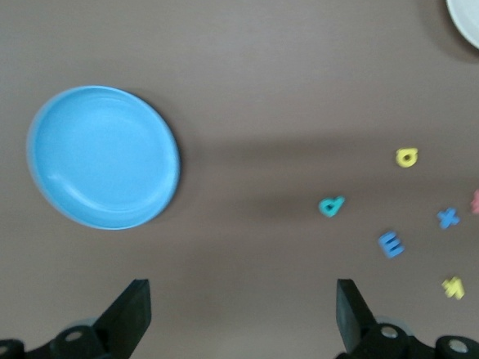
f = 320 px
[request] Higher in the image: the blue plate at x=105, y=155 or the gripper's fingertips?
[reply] The blue plate at x=105, y=155.
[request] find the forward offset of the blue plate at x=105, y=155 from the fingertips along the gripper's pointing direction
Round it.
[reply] 11 inches.
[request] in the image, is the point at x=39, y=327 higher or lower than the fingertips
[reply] Lower.
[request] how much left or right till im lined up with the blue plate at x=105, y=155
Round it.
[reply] Left: 8 inches.
